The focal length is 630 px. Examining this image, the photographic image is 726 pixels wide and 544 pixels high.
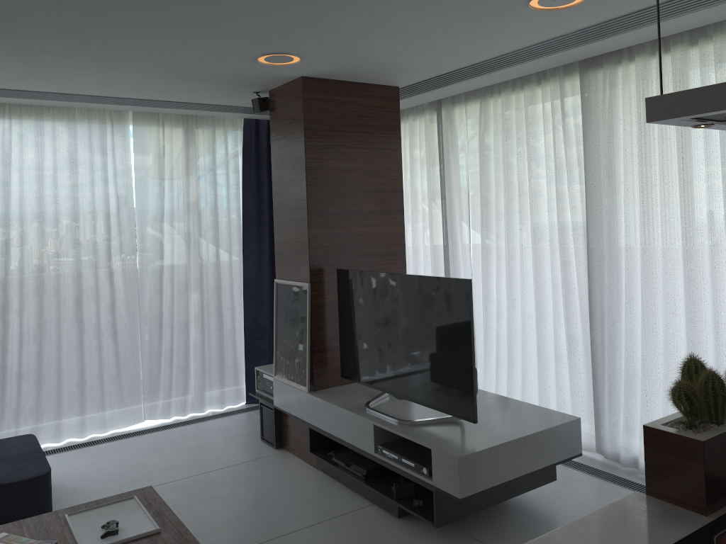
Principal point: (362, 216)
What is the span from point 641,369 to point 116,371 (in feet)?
12.5

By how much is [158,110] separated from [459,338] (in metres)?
3.22

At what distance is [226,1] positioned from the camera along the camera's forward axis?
266cm

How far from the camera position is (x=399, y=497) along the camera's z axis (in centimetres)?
328

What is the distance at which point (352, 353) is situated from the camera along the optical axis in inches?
155

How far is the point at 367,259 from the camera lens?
4.31 meters

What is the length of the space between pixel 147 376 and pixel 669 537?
438 cm

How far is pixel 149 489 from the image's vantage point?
3.02 metres

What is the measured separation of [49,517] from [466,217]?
3398 mm

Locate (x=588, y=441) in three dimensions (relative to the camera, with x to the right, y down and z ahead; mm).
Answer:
(1476, 1480, 4108)

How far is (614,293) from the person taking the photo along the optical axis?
152 inches

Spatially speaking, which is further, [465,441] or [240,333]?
[240,333]

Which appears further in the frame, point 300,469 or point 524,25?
point 300,469

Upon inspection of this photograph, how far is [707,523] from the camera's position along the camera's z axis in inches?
65.1

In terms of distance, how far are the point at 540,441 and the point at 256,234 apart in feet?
10.8

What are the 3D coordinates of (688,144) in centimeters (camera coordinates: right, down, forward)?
(180, -40, 346)

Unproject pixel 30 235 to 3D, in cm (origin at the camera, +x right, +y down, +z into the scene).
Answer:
(-250, 15, 470)

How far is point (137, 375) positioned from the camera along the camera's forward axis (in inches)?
199

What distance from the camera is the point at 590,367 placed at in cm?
407

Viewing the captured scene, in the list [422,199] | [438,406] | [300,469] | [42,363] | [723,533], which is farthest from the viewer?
[422,199]

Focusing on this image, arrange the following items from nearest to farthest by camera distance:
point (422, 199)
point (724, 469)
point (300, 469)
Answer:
1. point (724, 469)
2. point (300, 469)
3. point (422, 199)

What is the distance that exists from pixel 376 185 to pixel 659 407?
223 cm
